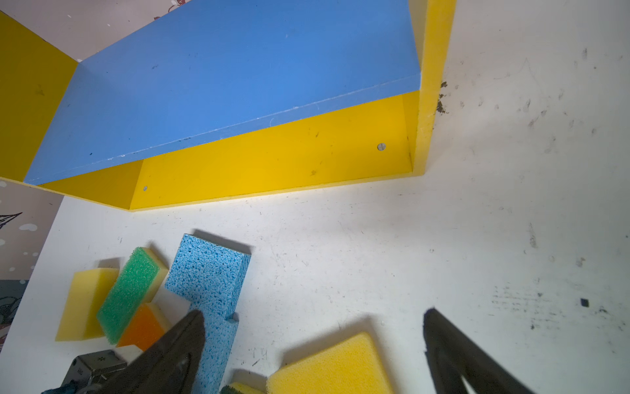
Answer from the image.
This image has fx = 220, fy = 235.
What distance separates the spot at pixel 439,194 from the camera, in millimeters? 239 millimeters
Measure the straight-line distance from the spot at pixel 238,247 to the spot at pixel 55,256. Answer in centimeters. 48.5 centimeters
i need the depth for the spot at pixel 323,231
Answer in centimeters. 27.4 centimeters
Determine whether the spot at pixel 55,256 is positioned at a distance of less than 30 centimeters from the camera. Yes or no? no
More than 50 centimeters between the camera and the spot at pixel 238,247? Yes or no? no
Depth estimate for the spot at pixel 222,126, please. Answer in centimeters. 18.0 centimeters
